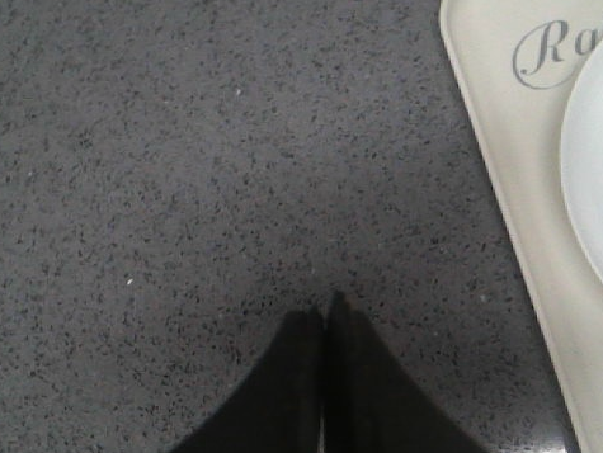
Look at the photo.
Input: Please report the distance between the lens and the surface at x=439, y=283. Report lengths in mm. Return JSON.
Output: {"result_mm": 281}
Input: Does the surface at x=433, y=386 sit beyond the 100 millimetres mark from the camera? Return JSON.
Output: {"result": true}
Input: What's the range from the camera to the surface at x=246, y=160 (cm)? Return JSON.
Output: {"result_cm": 31.1}
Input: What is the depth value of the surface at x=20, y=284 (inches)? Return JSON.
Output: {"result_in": 12.3}
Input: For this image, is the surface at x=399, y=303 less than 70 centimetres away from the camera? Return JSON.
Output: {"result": true}
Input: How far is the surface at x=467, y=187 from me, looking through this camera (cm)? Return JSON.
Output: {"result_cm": 28.9}
